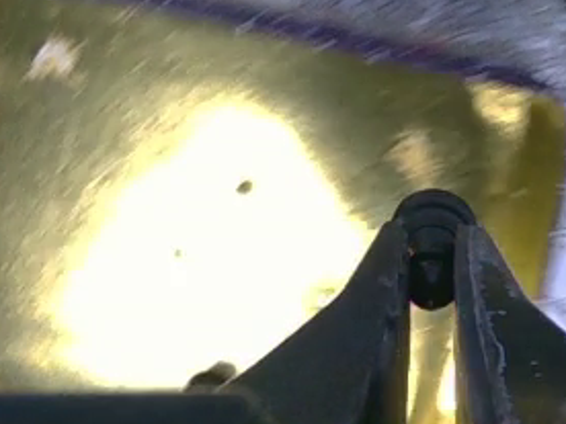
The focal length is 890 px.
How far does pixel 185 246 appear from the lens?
26.6 centimetres

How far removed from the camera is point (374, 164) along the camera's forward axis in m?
0.253

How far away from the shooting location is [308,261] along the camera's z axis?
0.264 metres

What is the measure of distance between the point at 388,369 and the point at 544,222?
15.6 cm

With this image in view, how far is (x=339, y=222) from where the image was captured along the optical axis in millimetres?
259

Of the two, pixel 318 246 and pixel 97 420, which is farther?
pixel 318 246

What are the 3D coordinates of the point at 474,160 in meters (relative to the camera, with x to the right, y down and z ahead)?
(0.055, -0.015, 0.249)

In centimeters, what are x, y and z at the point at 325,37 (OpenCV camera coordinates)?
(1.2, -4.9, 24.7)

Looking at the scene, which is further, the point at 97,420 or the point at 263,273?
the point at 263,273

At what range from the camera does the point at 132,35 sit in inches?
9.78

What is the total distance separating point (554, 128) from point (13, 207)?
0.503 ft

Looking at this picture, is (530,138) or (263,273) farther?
(263,273)

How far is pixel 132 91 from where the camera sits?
0.830 feet

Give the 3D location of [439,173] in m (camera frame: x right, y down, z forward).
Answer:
(0.045, -0.011, 0.252)

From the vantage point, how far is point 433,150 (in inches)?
9.84

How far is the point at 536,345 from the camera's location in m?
0.089

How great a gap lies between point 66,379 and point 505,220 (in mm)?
138

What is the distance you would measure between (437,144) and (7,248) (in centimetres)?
12.6

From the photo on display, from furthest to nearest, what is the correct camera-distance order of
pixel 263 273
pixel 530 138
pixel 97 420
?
pixel 263 273 > pixel 530 138 > pixel 97 420

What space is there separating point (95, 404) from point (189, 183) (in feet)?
0.738

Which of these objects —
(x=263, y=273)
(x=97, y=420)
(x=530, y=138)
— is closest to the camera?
(x=97, y=420)

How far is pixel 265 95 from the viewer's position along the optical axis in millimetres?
250
